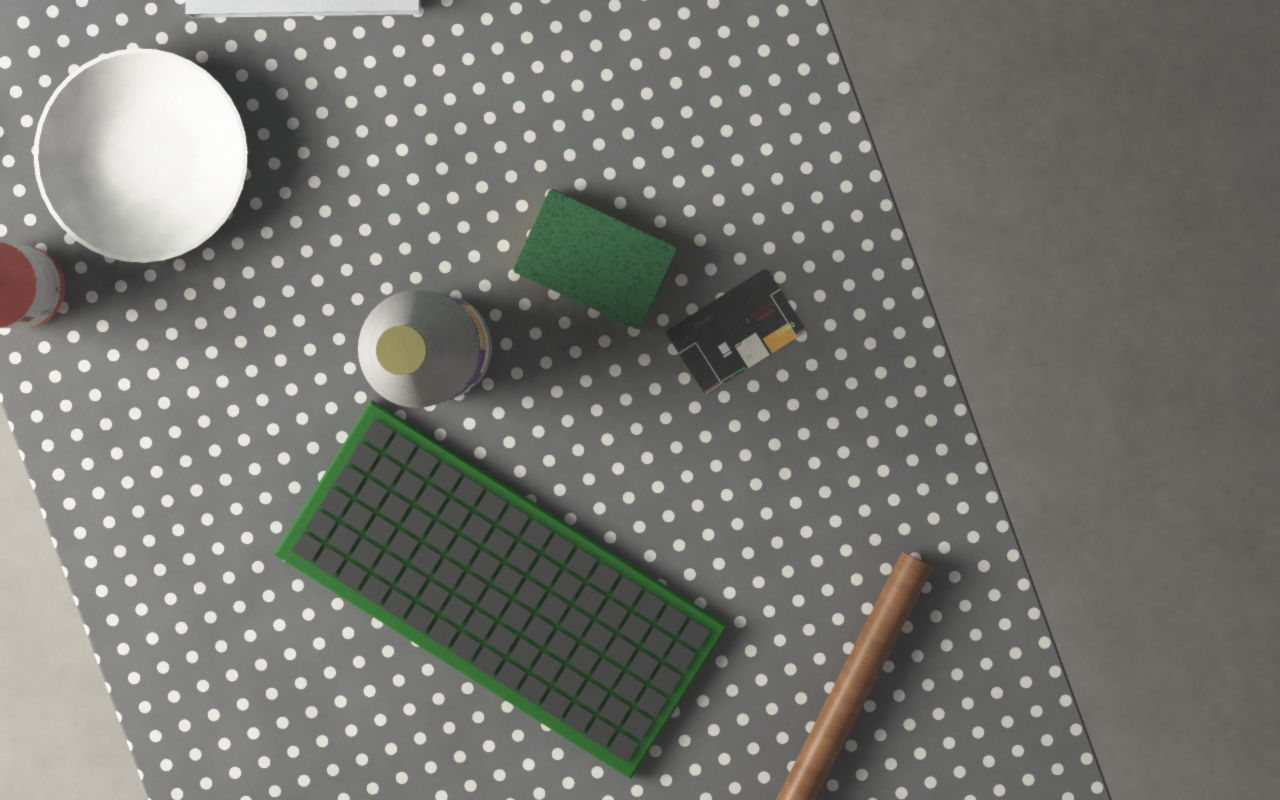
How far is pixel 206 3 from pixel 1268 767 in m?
1.32

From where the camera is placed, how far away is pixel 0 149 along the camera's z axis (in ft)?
6.20

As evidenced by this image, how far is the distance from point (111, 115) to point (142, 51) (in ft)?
0.20

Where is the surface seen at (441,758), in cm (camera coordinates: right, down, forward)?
(-14.2, 25.7, 190.1)

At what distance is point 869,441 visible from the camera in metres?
1.90

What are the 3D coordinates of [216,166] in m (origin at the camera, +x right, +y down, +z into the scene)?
(-0.301, -0.166, 1.880)

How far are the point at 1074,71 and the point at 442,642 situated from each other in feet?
3.30

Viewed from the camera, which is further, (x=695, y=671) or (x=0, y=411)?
(x=0, y=411)

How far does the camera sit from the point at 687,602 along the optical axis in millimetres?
1885

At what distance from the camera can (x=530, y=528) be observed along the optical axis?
6.168 feet

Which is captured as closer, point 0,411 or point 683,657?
point 683,657

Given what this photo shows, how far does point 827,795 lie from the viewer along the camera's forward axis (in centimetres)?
190.2

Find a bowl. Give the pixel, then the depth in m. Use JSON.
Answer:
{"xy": [140, 155], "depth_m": 1.886}

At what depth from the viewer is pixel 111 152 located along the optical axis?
6.187 ft

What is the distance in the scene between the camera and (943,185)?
2.56 m

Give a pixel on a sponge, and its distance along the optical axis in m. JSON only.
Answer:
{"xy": [595, 259], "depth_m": 1.866}

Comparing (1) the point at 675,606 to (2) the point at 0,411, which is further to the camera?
(2) the point at 0,411

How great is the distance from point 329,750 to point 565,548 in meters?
0.23

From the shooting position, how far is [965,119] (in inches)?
100.73
